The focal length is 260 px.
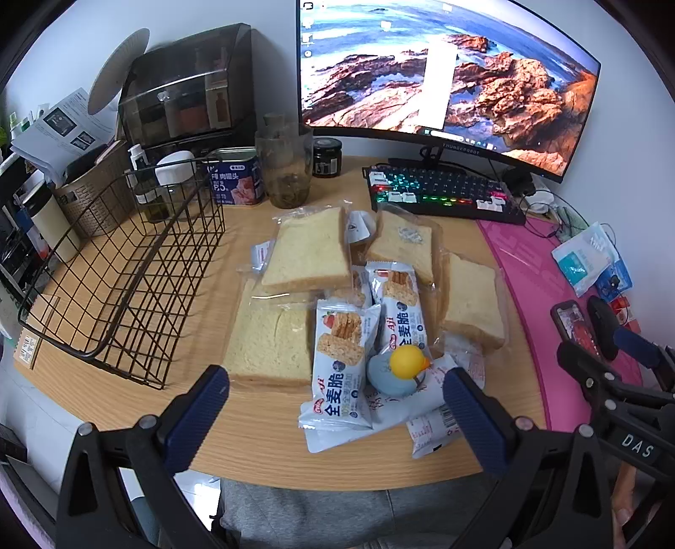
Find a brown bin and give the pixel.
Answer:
[95,199]

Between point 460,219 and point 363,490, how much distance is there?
1.360 ft

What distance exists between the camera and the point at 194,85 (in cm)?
28.1

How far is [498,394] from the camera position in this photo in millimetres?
218

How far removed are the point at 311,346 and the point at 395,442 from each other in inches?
4.63

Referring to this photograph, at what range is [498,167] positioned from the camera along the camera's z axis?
50.2 centimetres

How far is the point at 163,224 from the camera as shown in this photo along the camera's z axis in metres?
0.373

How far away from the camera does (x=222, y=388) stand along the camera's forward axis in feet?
0.314

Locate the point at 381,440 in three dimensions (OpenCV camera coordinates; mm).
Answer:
(42, 134, 197)

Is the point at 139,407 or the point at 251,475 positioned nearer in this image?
the point at 251,475

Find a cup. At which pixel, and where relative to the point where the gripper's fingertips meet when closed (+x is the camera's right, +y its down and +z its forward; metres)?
(285,169), offset (-0.069, -0.202, 0.203)

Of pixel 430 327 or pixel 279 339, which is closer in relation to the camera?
pixel 279 339

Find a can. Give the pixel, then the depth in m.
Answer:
(236, 180), 0.357 m

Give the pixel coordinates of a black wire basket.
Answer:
(122, 270)

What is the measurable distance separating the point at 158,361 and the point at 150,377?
2.1 cm

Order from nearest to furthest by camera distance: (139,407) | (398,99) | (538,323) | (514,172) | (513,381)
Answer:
(139,407) → (513,381) → (538,323) → (398,99) → (514,172)

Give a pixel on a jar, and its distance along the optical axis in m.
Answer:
[327, 156], 0.422 m

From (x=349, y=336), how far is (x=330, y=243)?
10.3 cm

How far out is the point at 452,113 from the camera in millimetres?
313

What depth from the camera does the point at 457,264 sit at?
28.5cm

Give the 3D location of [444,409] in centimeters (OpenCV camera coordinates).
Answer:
(9.7, 10.7, 19.7)

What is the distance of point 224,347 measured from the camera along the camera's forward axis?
248 mm
